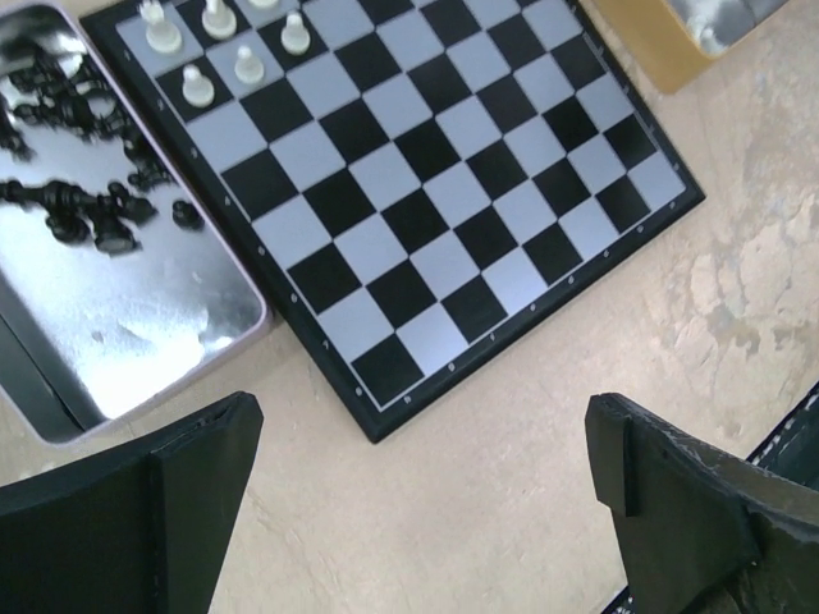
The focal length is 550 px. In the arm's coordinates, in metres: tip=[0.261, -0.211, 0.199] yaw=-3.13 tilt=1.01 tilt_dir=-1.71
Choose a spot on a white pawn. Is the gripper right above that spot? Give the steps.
White pawn: at (293, 35)
Spot straight below the gripper: (373, 403)
Error right in the image ≈ -0.055 m
Error up in the image ≈ 0.211 m
Image right, in the arm's axes = (cos(yaw), sin(yaw)) = (cos(-3.13), sin(-3.13)) = (-1.000, -0.012)
Image up, in the arm's axes = (-sin(yaw), cos(yaw)) = (0.012, -1.000)
Move = error right × image right + error up × image up = -0.055 × (-1.000, -0.012) + 0.211 × (0.012, -1.000) = (0.058, -0.210) m
Goal = tip + move = (0.261, -0.211) + (0.058, -0.210) = (0.319, -0.421) m
Length of the move = √(0.058² + (-0.210)²) = 0.218 m
Lined up (within 0.02 m)? 0.218 ≥ 0.02, so no
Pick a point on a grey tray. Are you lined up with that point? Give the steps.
Grey tray: at (90, 329)
Spot straight below the gripper: (373, 403)
Error right in the image ≈ -0.152 m
Error up in the image ≈ 0.038 m
Image right, in the arm's axes = (cos(yaw), sin(yaw)) = (cos(-3.13), sin(-3.13)) = (-1.000, -0.012)
Image up, in the arm's axes = (-sin(yaw), cos(yaw)) = (0.012, -1.000)
Move = error right × image right + error up × image up = -0.152 × (-1.000, -0.012) + 0.038 × (0.012, -1.000) = (0.152, -0.036) m
Goal = tip + move = (0.261, -0.211) + (0.152, -0.036) = (0.413, -0.247) m
Length of the move = √(0.152² + (-0.036)²) = 0.156 m
Lined up (within 0.02 m)? 0.156 ≥ 0.02, so no
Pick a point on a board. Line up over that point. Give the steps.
Board: at (440, 172)
Spot straight below the gripper: (373, 403)
Error right in the image ≈ 0.036 m
Error up in the image ≈ 0.140 m
Image right, in the arm's axes = (cos(yaw), sin(yaw)) = (cos(-3.13), sin(-3.13)) = (-1.000, -0.012)
Image up, in the arm's axes = (-sin(yaw), cos(yaw)) = (0.012, -1.000)
Move = error right × image right + error up × image up = 0.036 × (-1.000, -0.012) + 0.140 × (0.012, -1.000) = (-0.034, -0.140) m
Goal = tip + move = (0.261, -0.211) + (-0.034, -0.140) = (0.227, -0.351) m
Length of the move = √((-0.034)² + (-0.140)²) = 0.144 m
Lined up before the move (within 0.02 m)? 0.144 ≥ 0.02, so no
